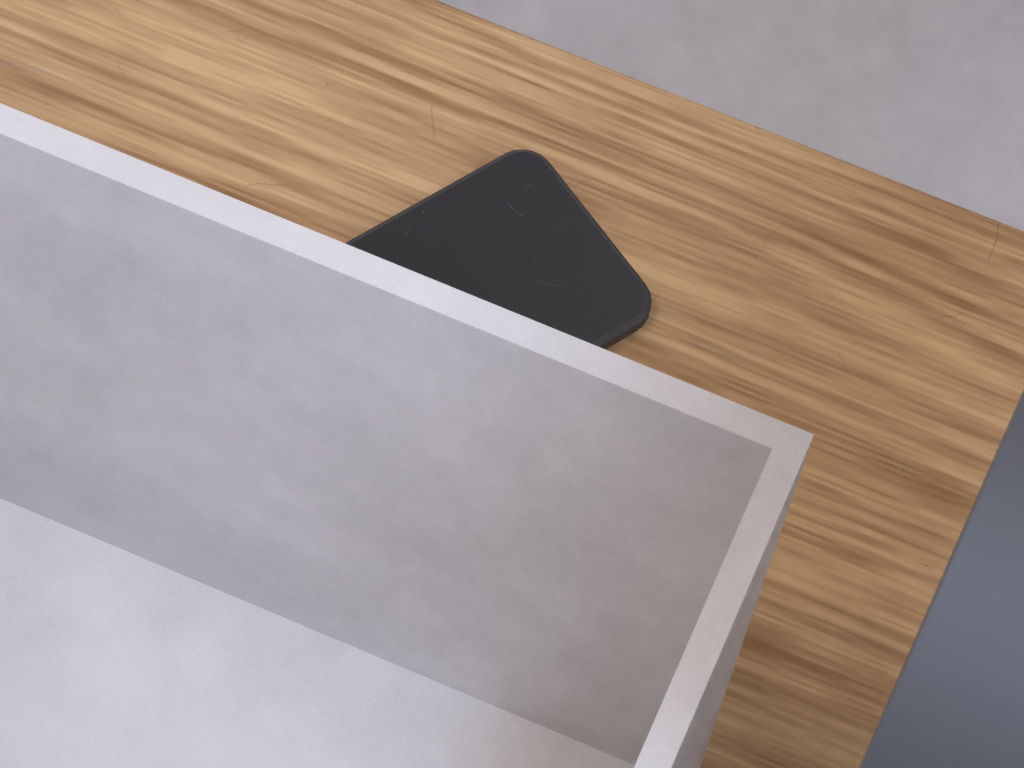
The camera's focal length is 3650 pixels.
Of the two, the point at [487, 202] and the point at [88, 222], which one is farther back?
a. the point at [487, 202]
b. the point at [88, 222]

a. the point at [487, 202]

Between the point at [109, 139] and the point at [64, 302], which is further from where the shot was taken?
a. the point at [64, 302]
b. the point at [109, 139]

b. the point at [109, 139]

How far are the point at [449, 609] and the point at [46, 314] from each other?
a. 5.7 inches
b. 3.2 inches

a. 5.7 inches

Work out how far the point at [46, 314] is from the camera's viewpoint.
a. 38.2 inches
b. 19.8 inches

a. 38.2 inches

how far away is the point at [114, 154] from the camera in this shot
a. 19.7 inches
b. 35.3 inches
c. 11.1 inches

b. 35.3 inches

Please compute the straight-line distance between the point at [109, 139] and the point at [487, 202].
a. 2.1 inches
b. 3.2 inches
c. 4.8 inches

c. 4.8 inches

